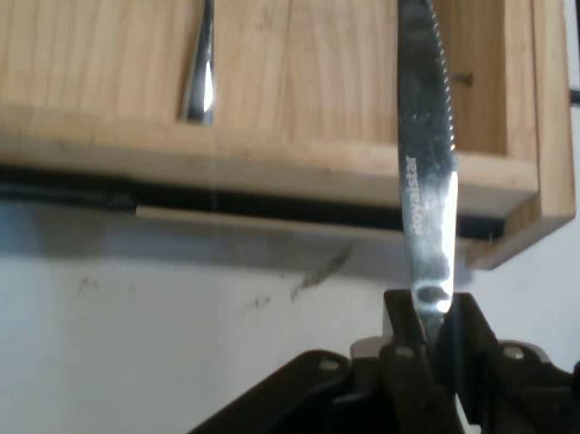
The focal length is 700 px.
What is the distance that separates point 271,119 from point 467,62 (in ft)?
0.387

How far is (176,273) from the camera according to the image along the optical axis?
40.1 cm

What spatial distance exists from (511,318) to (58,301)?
10.26 inches

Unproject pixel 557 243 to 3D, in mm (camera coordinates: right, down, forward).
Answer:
(167, 17, 435)

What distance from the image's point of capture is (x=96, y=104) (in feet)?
1.333

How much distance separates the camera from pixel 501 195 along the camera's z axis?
0.326 meters

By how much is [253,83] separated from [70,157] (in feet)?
0.461

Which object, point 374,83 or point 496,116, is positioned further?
point 374,83

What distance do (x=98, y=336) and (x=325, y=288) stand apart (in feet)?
0.425

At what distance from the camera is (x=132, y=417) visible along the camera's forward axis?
1.219 feet

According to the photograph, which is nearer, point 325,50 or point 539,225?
point 539,225

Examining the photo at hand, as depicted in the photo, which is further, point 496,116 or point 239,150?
point 496,116

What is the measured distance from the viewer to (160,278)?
39.9 cm

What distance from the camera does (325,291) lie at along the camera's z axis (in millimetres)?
407

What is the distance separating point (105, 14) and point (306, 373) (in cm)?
34.7

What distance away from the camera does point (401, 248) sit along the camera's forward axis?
16.58 inches

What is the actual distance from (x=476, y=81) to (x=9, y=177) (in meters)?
0.244

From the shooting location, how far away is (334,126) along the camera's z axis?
42.2 centimetres

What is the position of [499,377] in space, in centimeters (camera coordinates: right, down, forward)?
(3.9, 3.0, 13.0)

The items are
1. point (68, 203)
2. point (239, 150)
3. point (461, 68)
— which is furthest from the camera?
point (461, 68)

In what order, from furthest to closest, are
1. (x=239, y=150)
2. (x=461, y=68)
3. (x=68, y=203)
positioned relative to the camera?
(x=461, y=68) > (x=68, y=203) > (x=239, y=150)

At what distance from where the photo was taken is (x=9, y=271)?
1.280 ft

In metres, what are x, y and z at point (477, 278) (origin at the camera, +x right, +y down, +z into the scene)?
(0.114, 0.037, 0.421)
